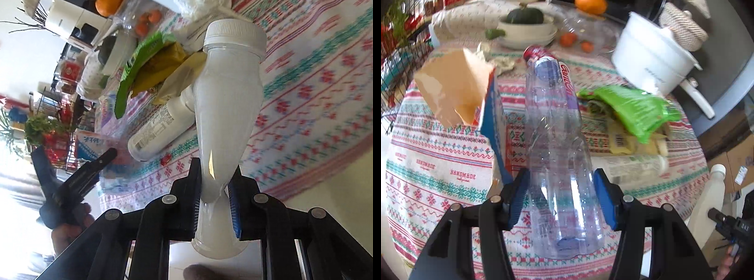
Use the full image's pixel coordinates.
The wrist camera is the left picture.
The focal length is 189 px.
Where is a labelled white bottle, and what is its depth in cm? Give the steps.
Position in the image: (161, 129)
Edge pixels: (155, 113), (176, 138)
Size in the image = sqrt((176 - 155)^2 + (138 - 113)^2) = 33 px
Physical size ≈ 4.5 cm
Depth = focal length * physical size / size in the image = 189 * 4.5 / 33 = 25.8 cm
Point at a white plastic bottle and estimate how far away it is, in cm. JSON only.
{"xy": [229, 101], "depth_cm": 9.6}
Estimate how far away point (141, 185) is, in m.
0.322
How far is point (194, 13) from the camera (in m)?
0.283
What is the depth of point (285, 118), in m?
0.177
